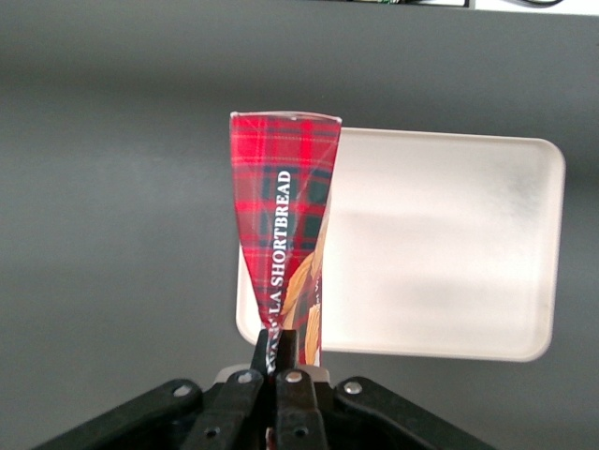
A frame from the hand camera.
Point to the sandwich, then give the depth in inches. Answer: no sandwich in this image
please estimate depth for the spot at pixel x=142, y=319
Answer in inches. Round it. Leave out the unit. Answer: 18
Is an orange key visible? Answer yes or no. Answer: no
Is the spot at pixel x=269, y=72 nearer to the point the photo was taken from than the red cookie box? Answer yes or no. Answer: no
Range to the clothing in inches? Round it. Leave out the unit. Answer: not found
